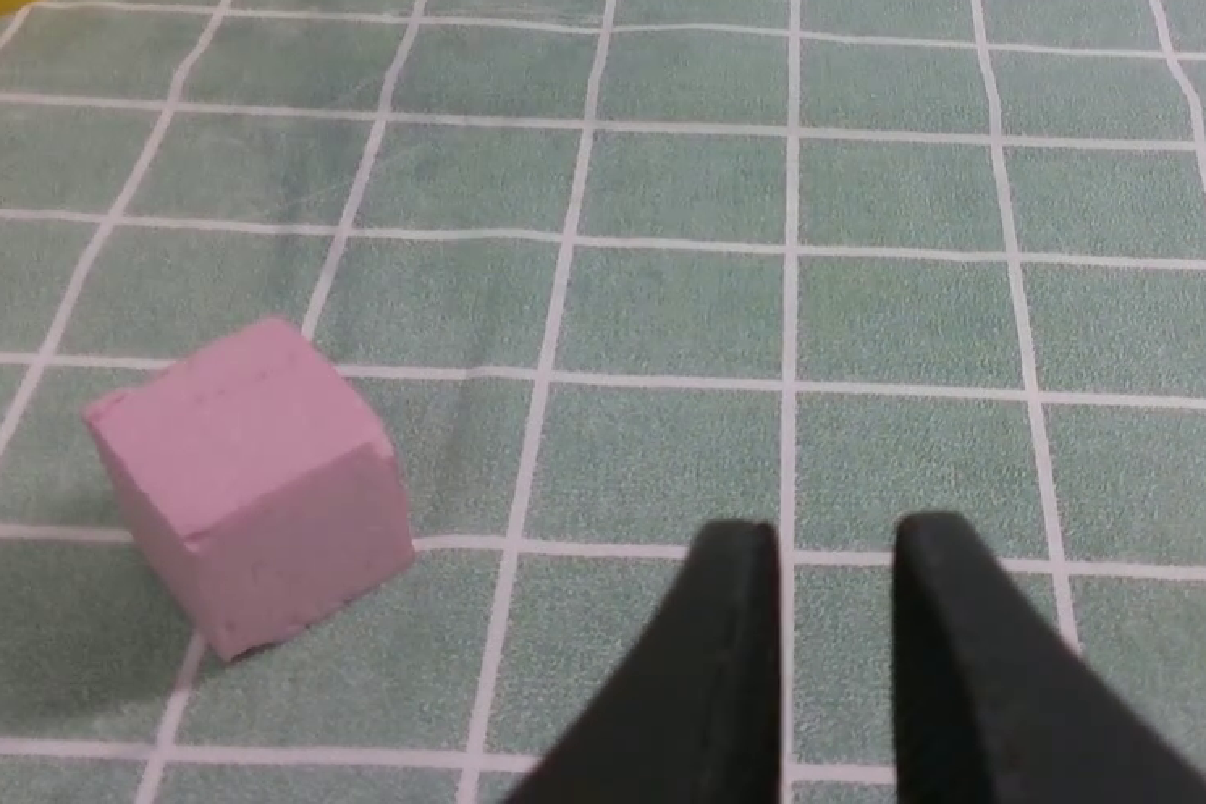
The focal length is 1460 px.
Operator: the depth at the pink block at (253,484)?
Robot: 221 millimeters
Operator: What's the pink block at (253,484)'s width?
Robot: 43 millimeters
